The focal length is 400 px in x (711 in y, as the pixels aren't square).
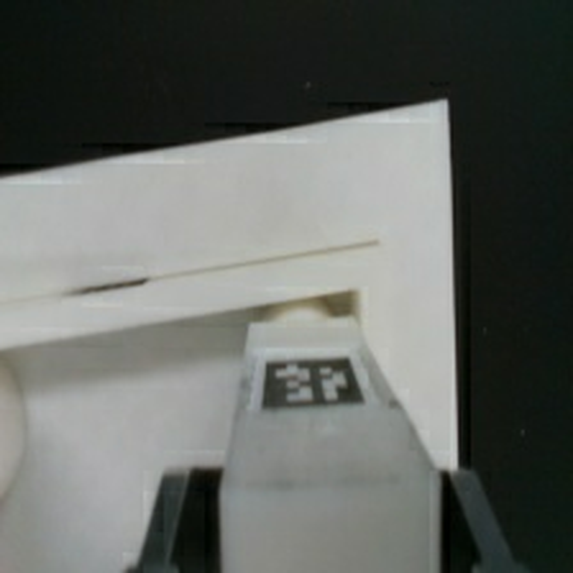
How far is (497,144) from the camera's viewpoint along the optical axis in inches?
5.65

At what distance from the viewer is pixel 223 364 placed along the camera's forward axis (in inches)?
5.91

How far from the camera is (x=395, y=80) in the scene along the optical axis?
142 millimetres

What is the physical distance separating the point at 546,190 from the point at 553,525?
0.240ft

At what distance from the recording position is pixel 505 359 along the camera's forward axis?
15.1 centimetres

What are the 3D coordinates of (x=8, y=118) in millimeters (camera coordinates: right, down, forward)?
(-103, -34, 148)

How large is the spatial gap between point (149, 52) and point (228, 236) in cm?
5.5

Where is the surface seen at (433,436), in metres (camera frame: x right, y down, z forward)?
(0.044, 0.027, 0.124)

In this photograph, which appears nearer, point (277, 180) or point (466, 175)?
point (277, 180)

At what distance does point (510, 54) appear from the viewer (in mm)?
141

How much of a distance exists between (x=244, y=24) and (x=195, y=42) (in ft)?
0.06

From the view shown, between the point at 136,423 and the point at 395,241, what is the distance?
102 millimetres

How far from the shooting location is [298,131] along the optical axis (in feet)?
0.38

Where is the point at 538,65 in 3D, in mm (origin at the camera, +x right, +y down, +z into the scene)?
(86, -42, 141)

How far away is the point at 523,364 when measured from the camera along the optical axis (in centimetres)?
15.1

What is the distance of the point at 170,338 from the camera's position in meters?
0.15

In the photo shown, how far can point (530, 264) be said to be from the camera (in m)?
0.15

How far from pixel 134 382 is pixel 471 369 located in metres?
0.13

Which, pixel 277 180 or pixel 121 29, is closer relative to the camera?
pixel 277 180

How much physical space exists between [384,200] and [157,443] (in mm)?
98
